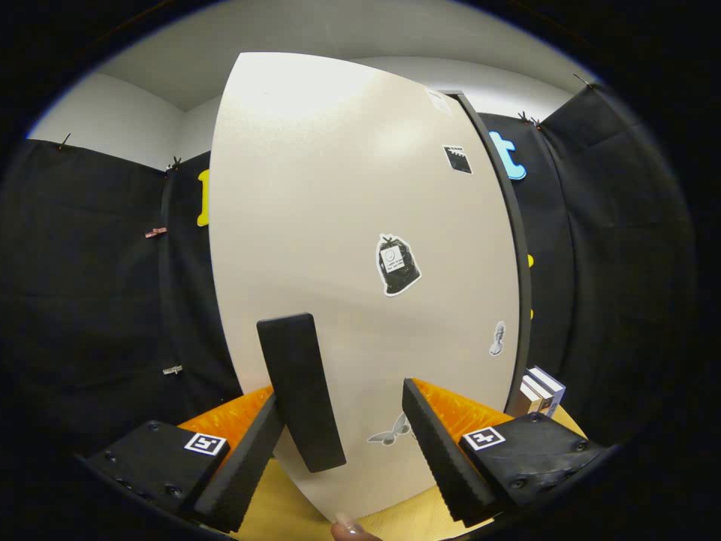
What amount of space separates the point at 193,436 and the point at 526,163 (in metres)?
1.097

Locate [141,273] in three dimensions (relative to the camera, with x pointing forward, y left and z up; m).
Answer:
(0.651, 0.815, -0.003)

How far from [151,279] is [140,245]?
164 millimetres

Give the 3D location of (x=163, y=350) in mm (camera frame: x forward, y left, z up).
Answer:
(650, 729, -335)

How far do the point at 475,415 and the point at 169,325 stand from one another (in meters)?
1.019

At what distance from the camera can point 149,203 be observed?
0.719 m

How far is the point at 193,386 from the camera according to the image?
716 millimetres

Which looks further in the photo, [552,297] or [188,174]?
[188,174]

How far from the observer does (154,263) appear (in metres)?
0.718

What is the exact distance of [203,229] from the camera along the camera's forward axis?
2.552 feet

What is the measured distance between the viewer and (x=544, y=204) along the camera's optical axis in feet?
2.227

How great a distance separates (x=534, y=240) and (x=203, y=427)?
922 millimetres

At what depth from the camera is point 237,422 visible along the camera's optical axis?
0.271 ft

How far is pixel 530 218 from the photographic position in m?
0.685

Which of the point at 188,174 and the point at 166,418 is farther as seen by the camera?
the point at 188,174

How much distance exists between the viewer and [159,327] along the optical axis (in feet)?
2.196

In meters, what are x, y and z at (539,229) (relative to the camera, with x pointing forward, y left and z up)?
(0.679, -0.624, 0.169)

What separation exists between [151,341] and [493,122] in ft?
5.388

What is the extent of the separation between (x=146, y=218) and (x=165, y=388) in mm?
780

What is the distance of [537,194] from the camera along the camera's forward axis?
684mm
